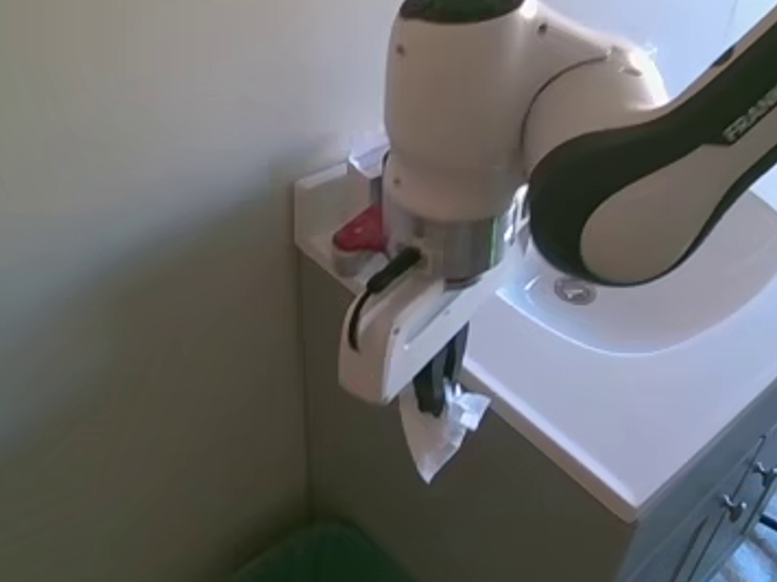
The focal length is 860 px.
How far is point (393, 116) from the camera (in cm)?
51.3
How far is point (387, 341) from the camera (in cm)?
54.8
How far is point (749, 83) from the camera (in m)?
0.424
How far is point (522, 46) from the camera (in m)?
0.485
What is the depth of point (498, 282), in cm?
67.3
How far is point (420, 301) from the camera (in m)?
0.564
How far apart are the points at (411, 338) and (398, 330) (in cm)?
2.6
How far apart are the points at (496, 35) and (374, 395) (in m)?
0.244
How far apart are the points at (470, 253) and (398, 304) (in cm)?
5.7
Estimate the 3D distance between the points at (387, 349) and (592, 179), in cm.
18.8
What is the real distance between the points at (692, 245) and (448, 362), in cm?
26.3
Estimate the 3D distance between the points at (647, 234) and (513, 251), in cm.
23.4
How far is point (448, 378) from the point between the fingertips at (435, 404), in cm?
3.8
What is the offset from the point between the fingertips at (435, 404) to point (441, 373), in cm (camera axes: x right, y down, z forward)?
0.9, -2.9, -4.4
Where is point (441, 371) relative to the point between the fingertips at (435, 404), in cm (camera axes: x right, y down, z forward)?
0.9, -3.1, -4.6
